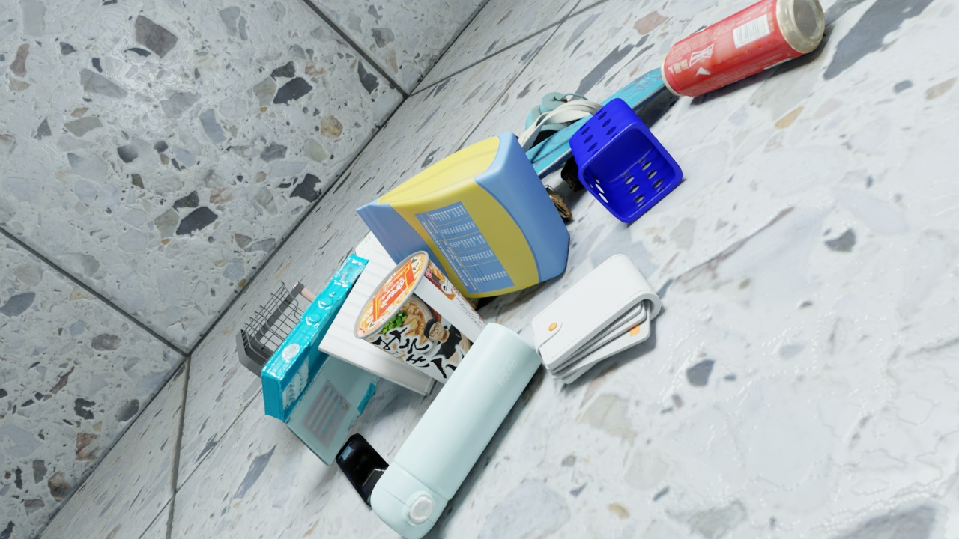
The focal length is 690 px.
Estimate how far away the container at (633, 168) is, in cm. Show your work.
Edge pixels: (587, 120), (656, 204)
Real span parallel to the image plane ~ 11.8 cm
Apparent span = sqrt((656 - 587)**2 + (204 - 120)**2) = 109 px
Distance from the camera = focal length * real span / apparent span = 690 * 11.8 / 109 = 74.7 cm
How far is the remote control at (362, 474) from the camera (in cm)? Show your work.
Edge pixels: (355, 433), (369, 506)
Real span parallel to the image plane ~ 8.7 cm
Apparent span = sqrt((369 - 355)**2 + (506 - 433)**2) = 74 px
Distance from the camera = focal length * real span / apparent span = 690 * 8.7 / 74 = 81.1 cm
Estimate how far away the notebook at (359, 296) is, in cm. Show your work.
Edge pixels: (373, 235), (328, 354)
Real span parallel to the image plane ~ 16.3 cm
Apparent span = sqrt((373 - 328)**2 + (354 - 235)**2) = 127 px
Distance from the camera = focal length * real span / apparent span = 690 * 16.3 / 127 = 88.6 cm
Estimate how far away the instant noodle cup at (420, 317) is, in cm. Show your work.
Edge pixels: (376, 288), (468, 351)
Real span parallel to the image plane ~ 12.9 cm
Apparent span = sqrt((468 - 376)**2 + (351 - 288)**2) = 112 px
Distance from the camera = focal length * real span / apparent span = 690 * 12.9 / 112 = 79.5 cm
